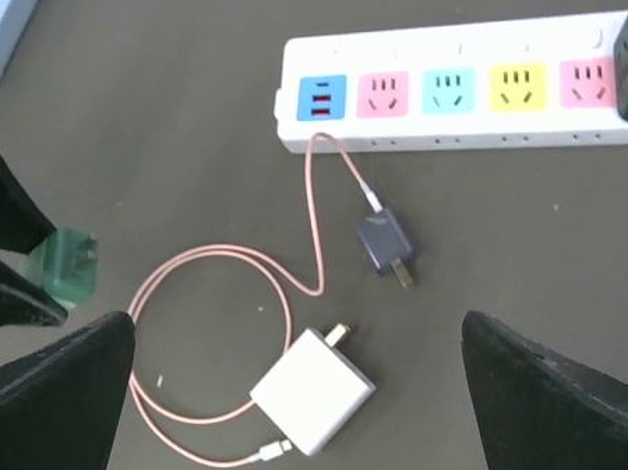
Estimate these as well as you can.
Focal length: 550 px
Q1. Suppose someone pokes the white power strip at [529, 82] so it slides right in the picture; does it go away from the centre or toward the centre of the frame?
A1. Away from the centre

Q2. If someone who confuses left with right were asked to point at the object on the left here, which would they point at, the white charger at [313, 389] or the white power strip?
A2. The white power strip

